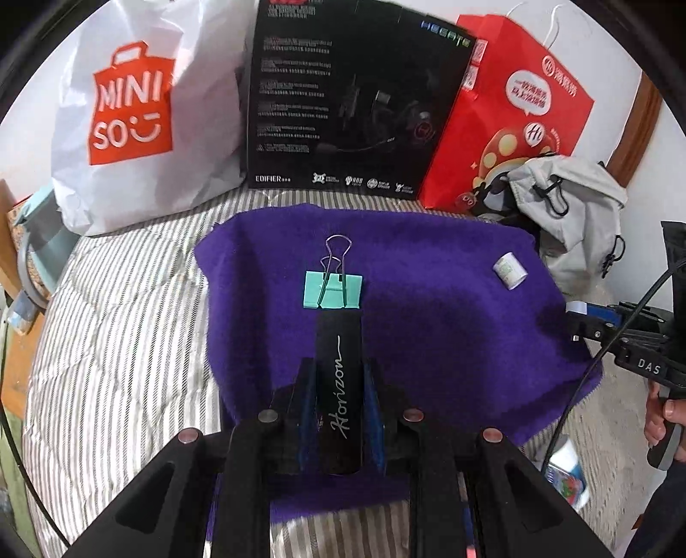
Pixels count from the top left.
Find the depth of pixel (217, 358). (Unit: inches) 5.1
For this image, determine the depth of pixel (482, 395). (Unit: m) 0.174
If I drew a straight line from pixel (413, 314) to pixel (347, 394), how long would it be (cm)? 11.9
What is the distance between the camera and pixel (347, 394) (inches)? 4.1
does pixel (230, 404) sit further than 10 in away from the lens nope
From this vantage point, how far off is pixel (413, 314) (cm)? 20.7
